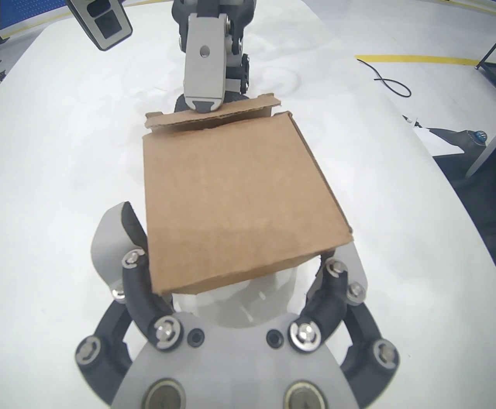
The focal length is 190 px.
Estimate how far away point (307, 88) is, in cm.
24.4
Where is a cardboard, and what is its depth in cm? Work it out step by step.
Position in the image: (241, 202)
Edges: (146, 207), (324, 179)
Apparent span = sqrt((324 - 146)**2 + (207 - 179)**2) = 180 px
True span ~ 8.3 cm
Distance from the camera = focal length * true span / apparent span = 190 * 8.3 / 180 = 8.8 cm
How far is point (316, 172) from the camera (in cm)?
8.8
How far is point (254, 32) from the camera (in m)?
0.314
